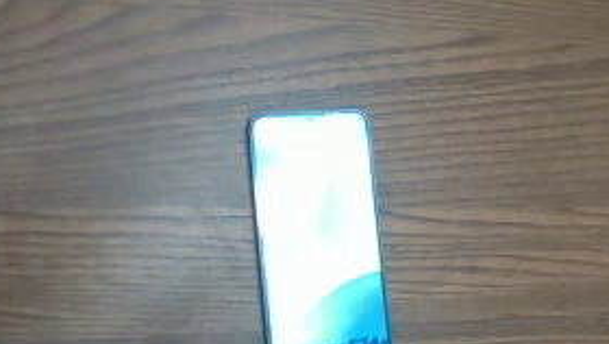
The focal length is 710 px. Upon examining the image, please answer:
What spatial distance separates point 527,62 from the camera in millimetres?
490

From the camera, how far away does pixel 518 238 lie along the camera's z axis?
47.0 centimetres

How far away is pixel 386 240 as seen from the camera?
17.61 inches

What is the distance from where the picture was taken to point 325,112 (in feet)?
1.443

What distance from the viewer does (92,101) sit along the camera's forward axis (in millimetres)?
416

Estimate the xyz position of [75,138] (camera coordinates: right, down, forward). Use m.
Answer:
(-0.129, -0.019, 0.411)

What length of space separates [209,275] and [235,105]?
4.05 inches

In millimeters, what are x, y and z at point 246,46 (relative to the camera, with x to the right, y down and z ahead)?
(-35, -77, 442)

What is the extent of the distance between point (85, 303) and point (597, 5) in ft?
1.336

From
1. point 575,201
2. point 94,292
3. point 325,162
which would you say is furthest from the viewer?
point 575,201

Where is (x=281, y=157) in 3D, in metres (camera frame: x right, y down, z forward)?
(-0.013, -0.009, 0.430)

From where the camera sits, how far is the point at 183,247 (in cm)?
41.7

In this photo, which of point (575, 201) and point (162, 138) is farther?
point (575, 201)

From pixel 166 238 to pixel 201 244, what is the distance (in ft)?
0.066

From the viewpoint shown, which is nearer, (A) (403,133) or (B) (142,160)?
(B) (142,160)

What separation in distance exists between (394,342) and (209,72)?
20.2 centimetres

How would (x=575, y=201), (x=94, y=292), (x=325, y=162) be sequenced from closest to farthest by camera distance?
(x=94, y=292) < (x=325, y=162) < (x=575, y=201)

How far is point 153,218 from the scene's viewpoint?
1.362 feet

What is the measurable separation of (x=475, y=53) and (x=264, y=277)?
21.0cm

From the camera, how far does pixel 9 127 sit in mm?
403

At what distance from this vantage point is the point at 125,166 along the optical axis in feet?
1.363

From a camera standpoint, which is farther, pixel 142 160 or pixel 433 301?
pixel 433 301

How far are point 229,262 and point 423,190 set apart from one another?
0.436 ft
